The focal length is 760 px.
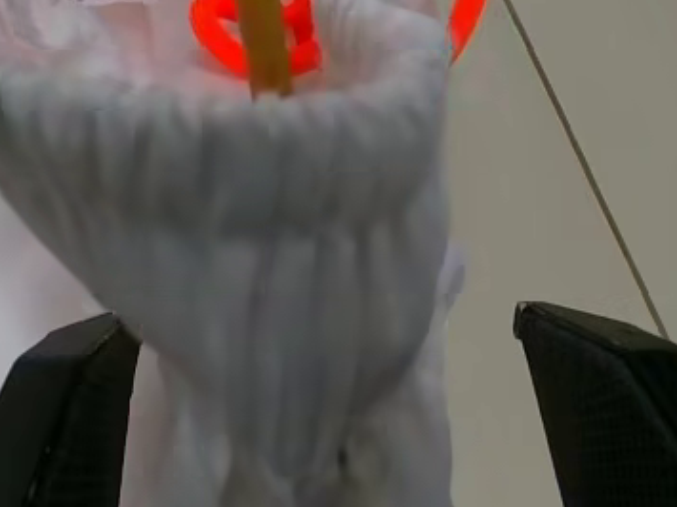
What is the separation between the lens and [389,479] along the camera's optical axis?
81 mm

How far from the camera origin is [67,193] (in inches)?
2.47

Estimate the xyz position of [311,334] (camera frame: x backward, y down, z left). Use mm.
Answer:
(-65, 7, 2)

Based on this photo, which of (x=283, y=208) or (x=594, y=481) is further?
(x=594, y=481)

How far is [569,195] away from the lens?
264 millimetres

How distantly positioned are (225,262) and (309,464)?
25mm

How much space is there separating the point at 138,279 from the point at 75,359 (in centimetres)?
1.0

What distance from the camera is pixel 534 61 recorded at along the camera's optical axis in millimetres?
272

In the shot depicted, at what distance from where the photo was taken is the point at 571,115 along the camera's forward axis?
0.28 meters

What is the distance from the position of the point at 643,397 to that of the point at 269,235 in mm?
41

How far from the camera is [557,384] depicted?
0.09 metres

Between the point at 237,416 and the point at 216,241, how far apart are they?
0.064 feet

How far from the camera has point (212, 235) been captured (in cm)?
6.2

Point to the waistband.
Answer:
[229,187]

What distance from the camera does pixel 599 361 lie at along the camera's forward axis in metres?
0.08

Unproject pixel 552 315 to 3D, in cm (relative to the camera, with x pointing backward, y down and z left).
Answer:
(-9.6, 0.8, -2.6)
